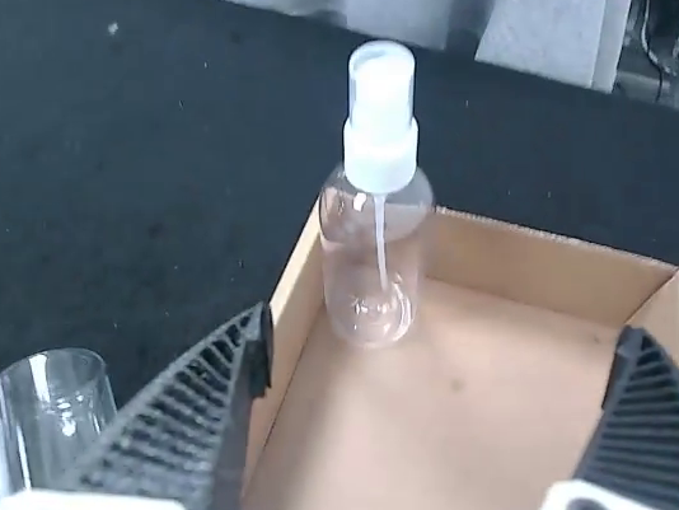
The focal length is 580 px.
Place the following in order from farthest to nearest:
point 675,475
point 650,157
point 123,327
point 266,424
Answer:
point 650,157
point 123,327
point 266,424
point 675,475

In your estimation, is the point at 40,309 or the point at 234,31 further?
the point at 234,31

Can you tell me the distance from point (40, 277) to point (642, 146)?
327 mm

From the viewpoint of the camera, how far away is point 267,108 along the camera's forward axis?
0.346 meters

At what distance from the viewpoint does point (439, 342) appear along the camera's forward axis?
26.1 cm

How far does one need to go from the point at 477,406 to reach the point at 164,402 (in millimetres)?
173

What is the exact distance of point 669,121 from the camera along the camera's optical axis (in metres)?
0.332

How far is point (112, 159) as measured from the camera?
32.9 cm

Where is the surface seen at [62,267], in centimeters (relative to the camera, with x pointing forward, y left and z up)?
(29.1, 13.9, -0.6)

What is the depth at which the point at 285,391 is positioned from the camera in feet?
0.818

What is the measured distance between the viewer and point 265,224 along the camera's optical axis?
0.986ft

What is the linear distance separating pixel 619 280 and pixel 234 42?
278 millimetres

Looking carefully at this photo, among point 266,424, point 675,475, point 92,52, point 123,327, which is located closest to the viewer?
point 675,475

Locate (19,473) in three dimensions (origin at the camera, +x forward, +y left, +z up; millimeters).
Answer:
(221, 120, -82)

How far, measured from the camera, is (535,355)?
0.836 ft

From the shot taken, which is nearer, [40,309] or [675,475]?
[675,475]

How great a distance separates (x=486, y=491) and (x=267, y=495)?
3.34 inches

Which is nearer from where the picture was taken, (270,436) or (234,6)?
(270,436)

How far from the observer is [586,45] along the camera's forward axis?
0.386 meters

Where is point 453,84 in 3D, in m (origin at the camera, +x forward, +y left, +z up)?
(0.355, -0.070, 0.106)

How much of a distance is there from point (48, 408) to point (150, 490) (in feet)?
0.584

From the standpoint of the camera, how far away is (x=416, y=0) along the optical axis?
16.55 inches

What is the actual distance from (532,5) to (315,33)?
150mm
